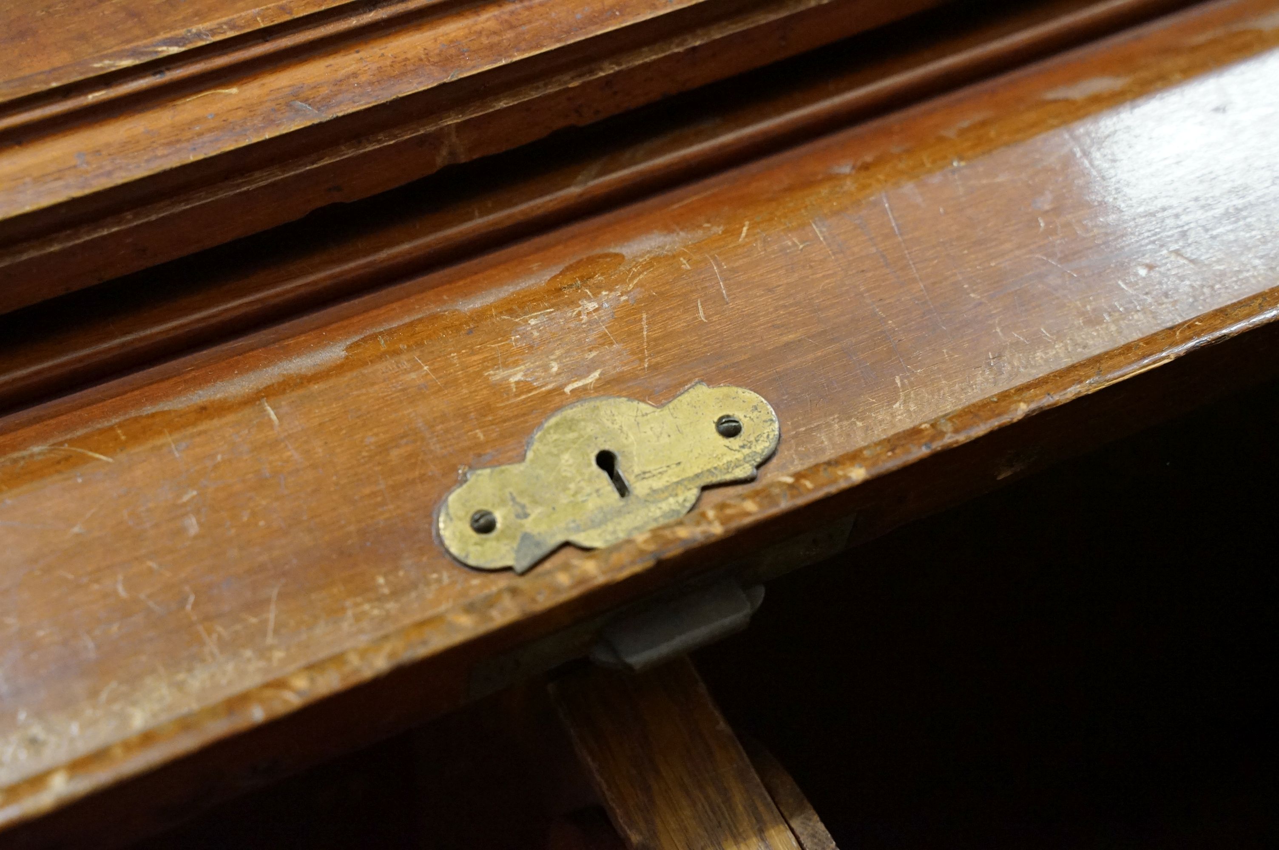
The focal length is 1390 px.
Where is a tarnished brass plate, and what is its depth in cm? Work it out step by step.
Position in the image: (608, 474)
Endpoints: (441, 536), (774, 413)
Size in the image = sqrt((774 - 441)^2 + (536 - 413)^2) = 355 px
Actual size: about 6.3 cm
Distance = focal length * actual size / size in the image = 1390 * 6.3 / 355 = 24.7 cm
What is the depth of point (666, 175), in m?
0.285
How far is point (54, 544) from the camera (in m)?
0.239
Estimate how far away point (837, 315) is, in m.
0.268
